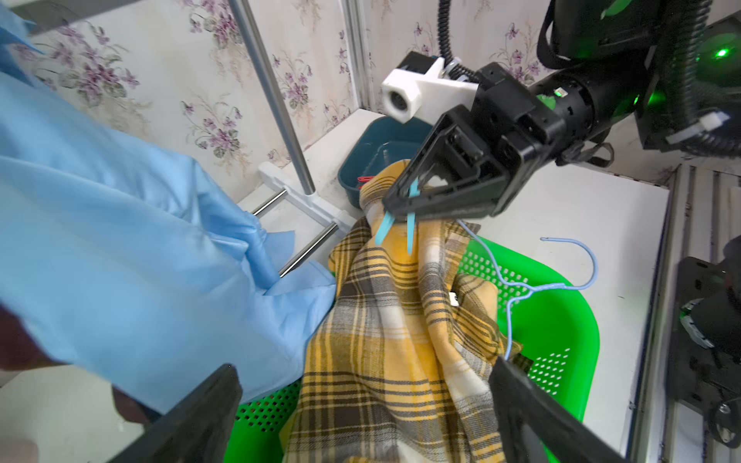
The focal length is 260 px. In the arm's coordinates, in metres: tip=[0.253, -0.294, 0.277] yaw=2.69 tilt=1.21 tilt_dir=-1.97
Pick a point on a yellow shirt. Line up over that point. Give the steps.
Yellow shirt: pixel (393, 320)
Where the gripper would land: (399, 435)
Gap right in the image ≈ 0.005 m, ignoring height (the point only appears left of the landing spot because of the viewpoint)
Gap up in the image ≈ 0.078 m
Image right, in the arm's axes = (cos(yaw), sin(yaw)) = (cos(2.69), sin(2.69)) = (-0.900, 0.436)
Image up, in the arm's axes = (-sin(yaw), cos(yaw)) = (-0.436, -0.900)
Move = gap right · image right + gap up · image up = 0.005 · (-0.900, 0.436) + 0.078 · (-0.436, -0.900) = (-0.039, -0.068) m
Target = tip + move = (0.253, -0.294) + (-0.039, -0.068) = (0.214, -0.362) m
Distance to move = √((-0.039)² + (-0.068)²) = 0.078 m
Lined up to begin with (within 0.02 m)? 0.078 ≥ 0.02, so no
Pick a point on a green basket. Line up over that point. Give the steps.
Green basket: pixel (560, 320)
Where the gripper would land: (399, 435)
Gap right in the image ≈ 0.175 m
Gap up in the image ≈ 0.087 m
Image right, in the arm's axes = (cos(yaw), sin(yaw)) = (cos(2.69), sin(2.69)) = (-0.900, 0.436)
Image up, in the arm's axes = (-sin(yaw), cos(yaw)) = (-0.436, -0.900)
Move = gap right · image right + gap up · image up = 0.175 · (-0.900, 0.436) + 0.087 · (-0.436, -0.900) = (-0.195, -0.002) m
Target = tip + move = (0.253, -0.294) + (-0.195, -0.002) = (0.058, -0.296) m
Distance to move = √((-0.195)² + (-0.002)²) = 0.195 m
Lined up to begin with (within 0.02 m)? 0.195 ≥ 0.02, so no
